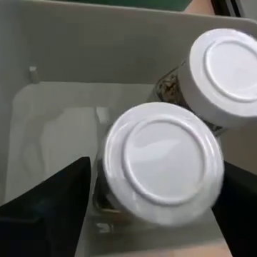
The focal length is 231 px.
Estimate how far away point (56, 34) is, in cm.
15.1
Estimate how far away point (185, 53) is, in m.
0.18
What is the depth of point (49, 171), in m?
0.17
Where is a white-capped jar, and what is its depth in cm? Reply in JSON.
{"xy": [161, 158], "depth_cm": 8.0}
